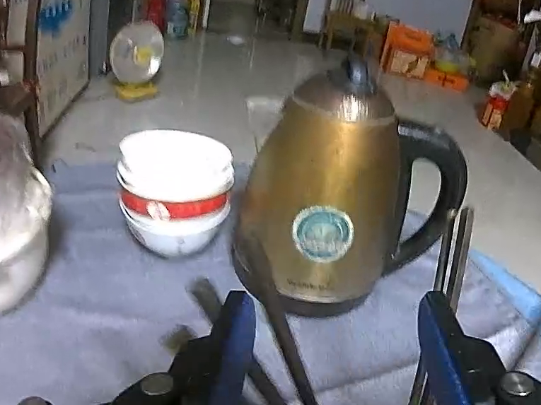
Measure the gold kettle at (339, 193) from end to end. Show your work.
Actual size ≈ 18.4 cm
Endpoints: (271, 271), (405, 120)
Apparent size = √((405 − 271)² + (271 − 120)²) = 202 px
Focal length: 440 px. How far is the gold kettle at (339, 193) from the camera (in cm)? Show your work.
Distance from the camera = focal length × actual size ÷ apparent size = 440 × 18.4 ÷ 202 = 40.1 cm
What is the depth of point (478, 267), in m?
0.545
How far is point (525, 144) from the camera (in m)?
2.851
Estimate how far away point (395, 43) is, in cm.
390.2
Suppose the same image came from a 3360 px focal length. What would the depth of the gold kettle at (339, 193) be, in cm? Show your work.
Distance from the camera = focal length × actual size ÷ apparent size = 3360 × 18.4 ÷ 202 = 306.1 cm
